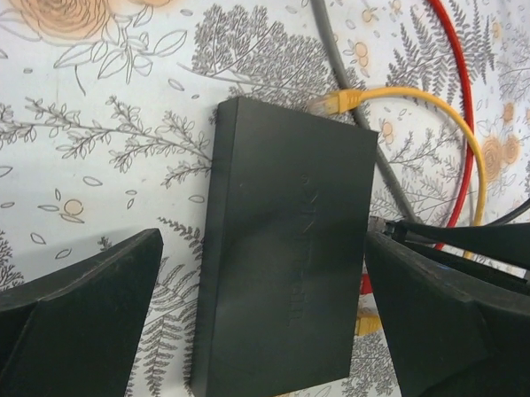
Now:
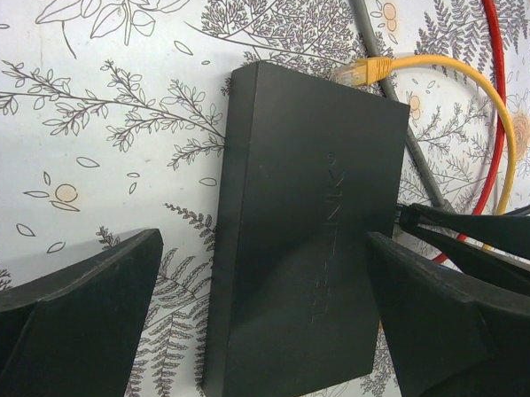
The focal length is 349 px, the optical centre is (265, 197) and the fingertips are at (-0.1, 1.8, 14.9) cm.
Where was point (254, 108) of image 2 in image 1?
[235, 136]
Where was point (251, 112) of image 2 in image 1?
[232, 139]
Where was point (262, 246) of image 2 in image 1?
[242, 255]
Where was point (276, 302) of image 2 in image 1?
[256, 306]
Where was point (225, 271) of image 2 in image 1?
[210, 277]
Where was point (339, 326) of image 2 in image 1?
[317, 331]
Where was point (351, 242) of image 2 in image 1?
[325, 253]
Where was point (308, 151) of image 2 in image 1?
[284, 172]
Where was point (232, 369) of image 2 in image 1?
[216, 365]
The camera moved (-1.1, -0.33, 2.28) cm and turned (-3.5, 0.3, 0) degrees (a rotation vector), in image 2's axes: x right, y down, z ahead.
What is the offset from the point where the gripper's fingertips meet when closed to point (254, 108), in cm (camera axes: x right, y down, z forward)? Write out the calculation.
Same point in image 1: (235, 136)
Lens distortion: small
With the camera's turn undone = (235, 136) rotated by (3.5, -0.3, 0) degrees = (233, 114)
Disparity in x = 233 - 254 = -21 px
Pixels from centre = 233 - 265 = -32 px
Depth = (focal length * move right - pixels from centre * move ahead) / disparity = (349 * (-1.1) - (-32) * 2.28) / (-21) = (-383.9 - (-72.96)) / (-21) = -310.94 / (-21) = 14.8 cm
Right of the camera = (x - centre x) * depth / focal length = (254 - 265) * 14.8 / 349 = -0.5 cm
Down from the camera = (y - centre y) * depth / focal length = (108 - 197) * 14.8 / 349 = -3.8 cm
From the fingertips = (right, down, depth) - fingertips = (-0.5, -3.8, 14.8) - (-0.1, 1.8, 14.9) = (-0.4, -5.6, -0.1) cm
Between the fingers? no
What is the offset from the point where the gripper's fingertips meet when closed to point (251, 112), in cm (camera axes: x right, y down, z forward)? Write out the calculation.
Same point in image 1: (232, 139)
Lens distortion: small
With the camera's turn undone = (232, 139) rotated by (3.5, -0.3, 0) degrees = (230, 117)
Disparity in x = 230 - 251 = -21 px
Pixels from centre = 230 - 265 = -35 px
Depth = (focal length * move right - pixels from centre * move ahead) / disparity = (349 * (-1.1) - (-35) * 2.28) / (-21) = (-383.9 - (-79.8)) / (-21) = -304.1 / (-21) = 14.5 cm
Right of the camera = (x - centre x) * depth / focal length = (251 - 265) * 14.5 / 349 = -0.6 cm
Down from the camera = (y - centre y) * depth / focal length = (112 - 197) * 14.5 / 349 = -3.5 cm
From the fingertips = (right, down, depth) - fingertips = (-0.6, -3.5, 14.5) - (-0.1, 1.8, 14.9) = (-0.5, -5.3, -0.4) cm
Between the fingers? no
